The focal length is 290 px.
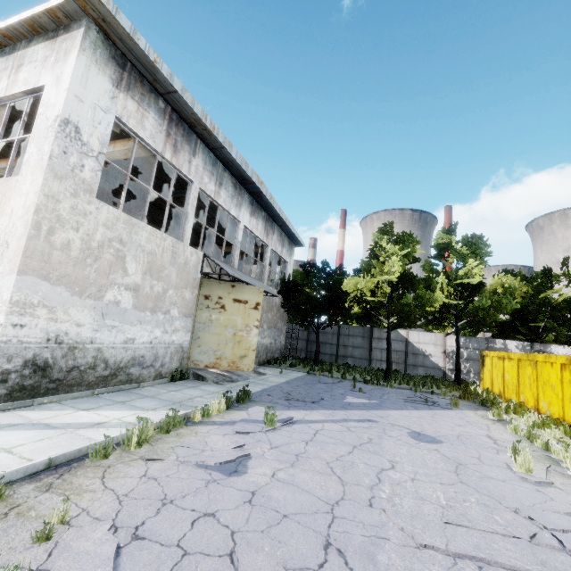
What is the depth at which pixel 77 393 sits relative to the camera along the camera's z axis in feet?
24.5

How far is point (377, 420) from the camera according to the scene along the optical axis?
8.70m

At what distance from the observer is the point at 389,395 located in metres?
13.3

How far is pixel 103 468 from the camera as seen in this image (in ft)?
13.9

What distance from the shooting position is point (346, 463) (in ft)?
17.7

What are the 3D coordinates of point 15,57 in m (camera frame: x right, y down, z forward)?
(-7.95, -6.71, 8.41)

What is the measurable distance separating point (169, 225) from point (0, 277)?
18.1m

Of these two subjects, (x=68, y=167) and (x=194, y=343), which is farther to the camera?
(x=194, y=343)

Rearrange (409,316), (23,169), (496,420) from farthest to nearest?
(409,316) → (496,420) → (23,169)

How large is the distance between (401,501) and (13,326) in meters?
8.42

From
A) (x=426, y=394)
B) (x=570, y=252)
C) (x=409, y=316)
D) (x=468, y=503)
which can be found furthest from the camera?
(x=570, y=252)

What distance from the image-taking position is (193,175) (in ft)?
38.7

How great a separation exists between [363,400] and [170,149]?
1222cm

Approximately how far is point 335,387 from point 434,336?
14.2m

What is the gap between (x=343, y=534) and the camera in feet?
11.2

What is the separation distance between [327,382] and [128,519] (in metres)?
12.7

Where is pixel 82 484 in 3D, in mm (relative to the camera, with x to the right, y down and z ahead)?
(-2713, 2654, 3816)

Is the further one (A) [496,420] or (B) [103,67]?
(A) [496,420]

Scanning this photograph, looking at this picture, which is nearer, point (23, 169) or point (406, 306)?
point (23, 169)

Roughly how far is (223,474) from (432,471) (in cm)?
397

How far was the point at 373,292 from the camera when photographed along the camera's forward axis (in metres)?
17.8

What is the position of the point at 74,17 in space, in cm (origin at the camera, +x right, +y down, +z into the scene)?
(-562, -715, 761)

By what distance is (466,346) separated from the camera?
75.3 ft
